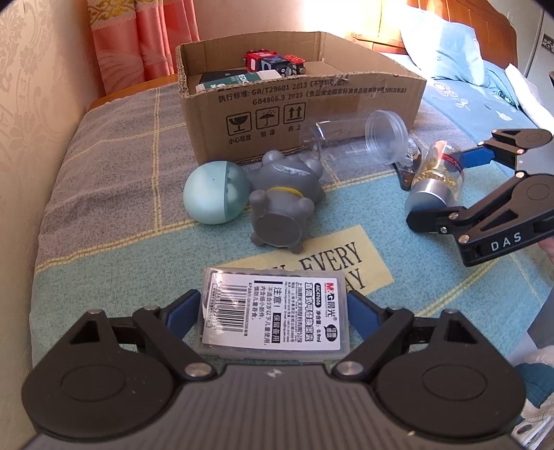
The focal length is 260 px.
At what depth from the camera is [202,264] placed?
0.563ft

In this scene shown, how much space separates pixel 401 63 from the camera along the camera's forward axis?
2.693 ft

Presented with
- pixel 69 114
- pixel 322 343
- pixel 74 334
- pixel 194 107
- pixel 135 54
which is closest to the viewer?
pixel 74 334

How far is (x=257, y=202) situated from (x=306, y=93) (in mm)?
109

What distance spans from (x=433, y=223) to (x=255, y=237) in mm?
128

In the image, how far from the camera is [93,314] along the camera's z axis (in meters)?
0.078

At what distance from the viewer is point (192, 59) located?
0.321m

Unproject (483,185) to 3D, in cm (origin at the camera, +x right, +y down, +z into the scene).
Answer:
(25.5, -5.6, 23.2)

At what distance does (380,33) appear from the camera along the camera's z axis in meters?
0.818

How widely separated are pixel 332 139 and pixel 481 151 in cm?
15.3

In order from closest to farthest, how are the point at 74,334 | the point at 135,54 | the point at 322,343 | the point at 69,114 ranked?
1. the point at 74,334
2. the point at 322,343
3. the point at 69,114
4. the point at 135,54

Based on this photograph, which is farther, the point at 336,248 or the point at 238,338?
the point at 336,248

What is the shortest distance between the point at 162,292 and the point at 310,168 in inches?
5.17

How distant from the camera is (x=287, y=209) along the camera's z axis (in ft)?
0.507

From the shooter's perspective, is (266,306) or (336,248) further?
(336,248)

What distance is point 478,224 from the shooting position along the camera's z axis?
0.118 m

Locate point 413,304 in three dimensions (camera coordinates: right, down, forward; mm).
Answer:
(96, 50, 154)

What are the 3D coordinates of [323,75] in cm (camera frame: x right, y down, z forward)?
(4.1, -12.8, 18.2)

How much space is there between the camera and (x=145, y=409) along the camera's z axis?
0.135ft

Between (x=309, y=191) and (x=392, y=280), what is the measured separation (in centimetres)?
8.5

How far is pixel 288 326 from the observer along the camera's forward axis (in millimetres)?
132

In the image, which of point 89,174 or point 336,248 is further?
point 89,174

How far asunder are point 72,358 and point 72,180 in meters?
0.241
